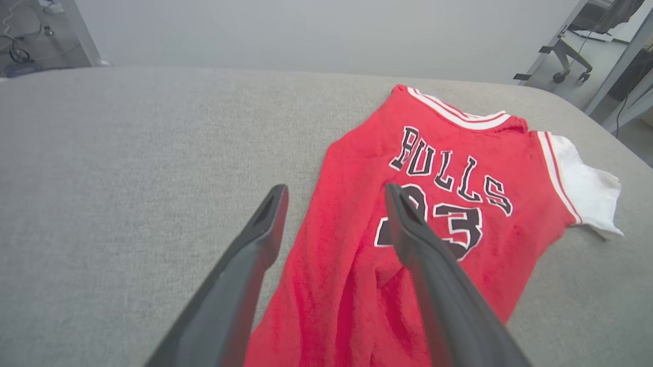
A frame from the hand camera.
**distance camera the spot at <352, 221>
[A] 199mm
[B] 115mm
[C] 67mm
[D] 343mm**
A

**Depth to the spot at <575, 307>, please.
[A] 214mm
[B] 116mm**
A

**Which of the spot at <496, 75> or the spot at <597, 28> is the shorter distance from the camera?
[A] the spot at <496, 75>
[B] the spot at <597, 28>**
A

